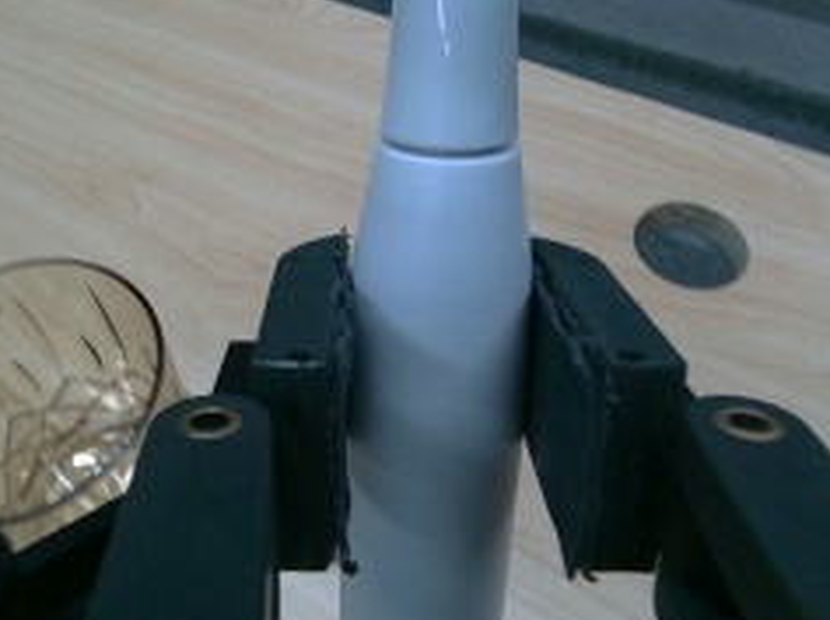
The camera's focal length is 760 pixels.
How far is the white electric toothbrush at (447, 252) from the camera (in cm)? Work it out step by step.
True size ~ 2.1 cm
Opposite edges: (351, 249), (530, 255)
Apparent size = sqrt((530 - 351)**2 + (255 - 249)**2) = 179 px
Distance from the camera = focal length * true size / apparent size = 760 * 2.1 / 179 = 8.9 cm
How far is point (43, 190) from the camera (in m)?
0.367
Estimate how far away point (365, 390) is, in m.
0.092
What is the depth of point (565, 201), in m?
0.353
